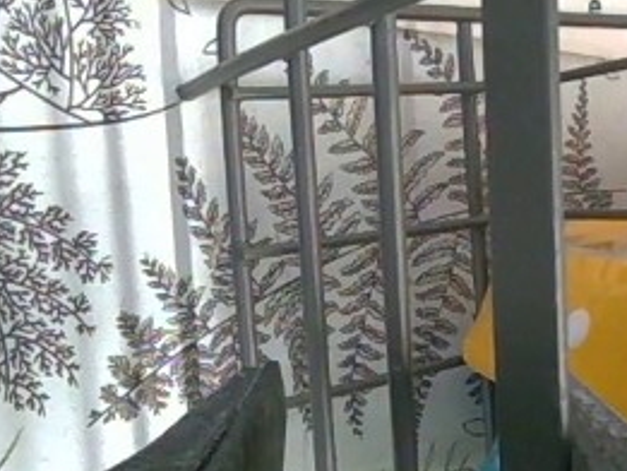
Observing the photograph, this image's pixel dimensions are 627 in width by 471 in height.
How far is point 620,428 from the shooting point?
11.2 centimetres

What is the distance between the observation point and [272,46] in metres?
0.180

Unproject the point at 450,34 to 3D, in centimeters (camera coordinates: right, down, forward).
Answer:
(3.3, -4.8, 24.7)

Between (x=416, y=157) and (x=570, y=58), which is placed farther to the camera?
(x=570, y=58)

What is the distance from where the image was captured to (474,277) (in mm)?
256

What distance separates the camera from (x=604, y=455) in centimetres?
10.3

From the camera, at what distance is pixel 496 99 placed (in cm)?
11.5

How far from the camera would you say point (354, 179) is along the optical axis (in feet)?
0.773

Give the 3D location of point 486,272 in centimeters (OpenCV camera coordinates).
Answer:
(4.4, 0.9, 25.7)

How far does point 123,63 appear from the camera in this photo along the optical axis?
0.669 ft

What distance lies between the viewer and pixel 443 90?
0.243m

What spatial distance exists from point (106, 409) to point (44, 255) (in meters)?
0.032

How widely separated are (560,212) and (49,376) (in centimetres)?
11.9

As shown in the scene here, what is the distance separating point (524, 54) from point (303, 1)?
10.7 centimetres

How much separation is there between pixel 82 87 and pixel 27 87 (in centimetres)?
1.0

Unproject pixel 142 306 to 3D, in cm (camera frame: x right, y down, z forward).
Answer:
(-3.3, 1.4, 20.8)

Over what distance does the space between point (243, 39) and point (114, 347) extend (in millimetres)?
68

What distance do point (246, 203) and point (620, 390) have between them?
95mm

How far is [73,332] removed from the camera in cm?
20.0
